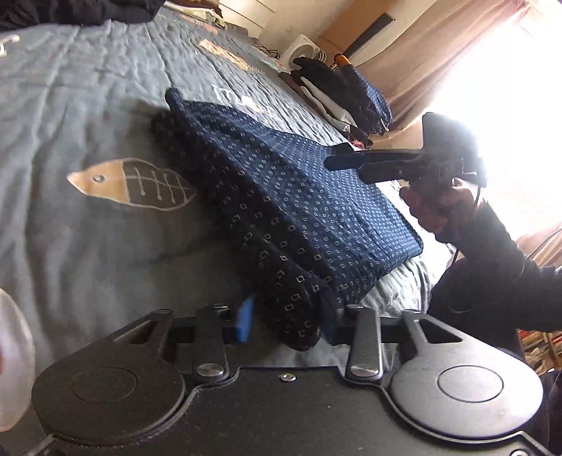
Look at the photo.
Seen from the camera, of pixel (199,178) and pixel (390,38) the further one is pixel (390,38).
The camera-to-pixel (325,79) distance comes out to 90.8 centimetres.
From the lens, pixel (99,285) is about 10.8 centimetres away.
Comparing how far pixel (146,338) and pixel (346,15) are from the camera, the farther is pixel (346,15).
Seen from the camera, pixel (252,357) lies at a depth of 14.6 centimetres.
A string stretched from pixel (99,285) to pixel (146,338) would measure 5.5 centimetres.
